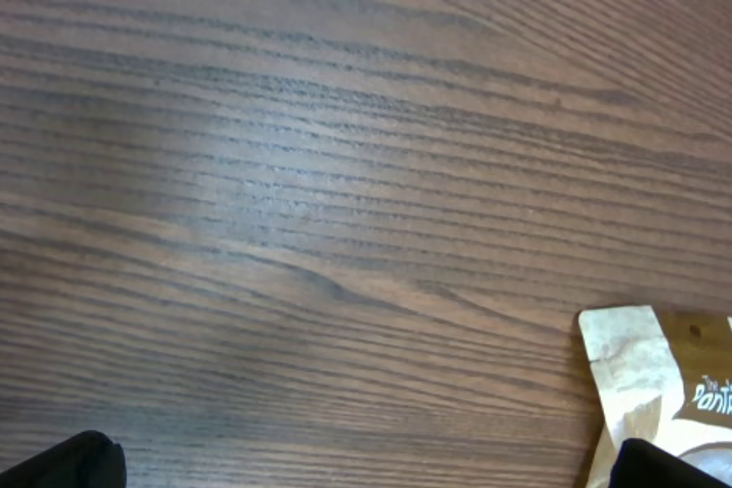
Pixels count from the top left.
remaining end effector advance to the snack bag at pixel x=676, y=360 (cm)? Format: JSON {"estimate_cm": 14.4}
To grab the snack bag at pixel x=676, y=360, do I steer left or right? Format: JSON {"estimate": "right"}
